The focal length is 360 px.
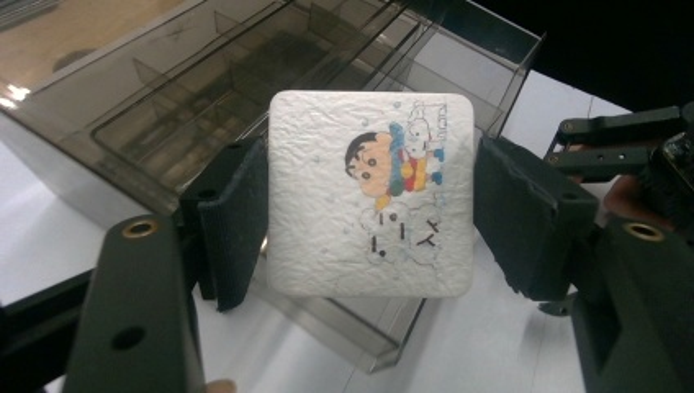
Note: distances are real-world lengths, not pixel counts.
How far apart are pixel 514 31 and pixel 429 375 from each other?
22.7cm

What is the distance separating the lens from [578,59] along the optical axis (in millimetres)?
1052

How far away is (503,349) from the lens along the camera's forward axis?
0.689 feet

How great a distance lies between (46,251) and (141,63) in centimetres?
12.3

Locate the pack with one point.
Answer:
[370, 194]

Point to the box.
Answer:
(246, 99)

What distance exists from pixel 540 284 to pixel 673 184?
165mm

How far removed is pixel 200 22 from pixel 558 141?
25.5 cm

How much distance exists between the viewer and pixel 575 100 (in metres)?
0.355

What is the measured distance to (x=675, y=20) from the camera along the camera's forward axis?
0.883m

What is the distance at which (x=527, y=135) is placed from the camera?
32.2cm

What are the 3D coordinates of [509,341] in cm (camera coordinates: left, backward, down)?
(-9.8, -21.3, 8.7)

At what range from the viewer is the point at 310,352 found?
0.634ft

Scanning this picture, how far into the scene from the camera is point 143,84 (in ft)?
0.757

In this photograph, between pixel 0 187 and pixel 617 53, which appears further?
pixel 617 53

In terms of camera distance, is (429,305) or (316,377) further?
(429,305)

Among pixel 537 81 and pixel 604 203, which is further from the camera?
pixel 537 81

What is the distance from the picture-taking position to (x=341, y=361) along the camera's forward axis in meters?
0.193

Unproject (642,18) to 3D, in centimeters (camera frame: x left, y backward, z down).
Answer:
(-76.2, -91.2, -46.0)
